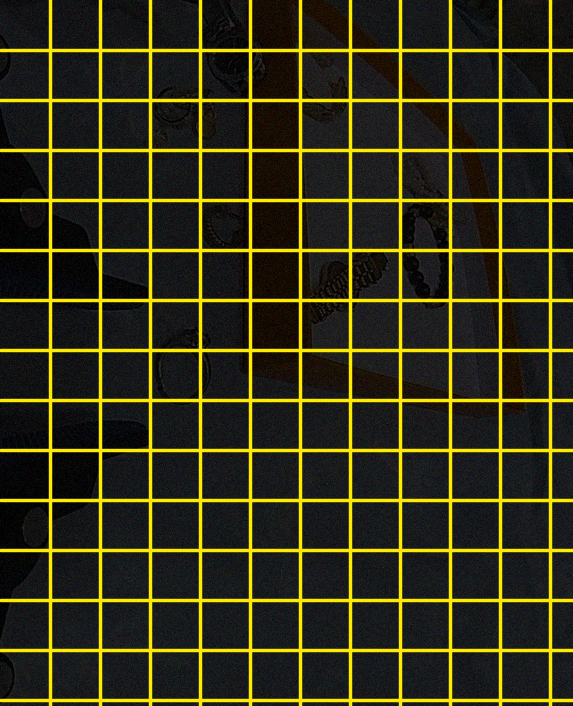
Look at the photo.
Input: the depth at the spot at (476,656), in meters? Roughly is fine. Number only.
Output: 0.27
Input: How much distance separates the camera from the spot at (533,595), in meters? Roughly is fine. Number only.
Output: 0.31
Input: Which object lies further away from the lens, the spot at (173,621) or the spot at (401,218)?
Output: spot at (401,218)
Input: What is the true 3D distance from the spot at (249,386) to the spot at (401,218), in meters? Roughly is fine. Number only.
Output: 0.17
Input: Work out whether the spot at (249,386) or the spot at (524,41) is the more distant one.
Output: spot at (524,41)
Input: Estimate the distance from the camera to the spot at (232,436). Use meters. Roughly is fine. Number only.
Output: 0.17
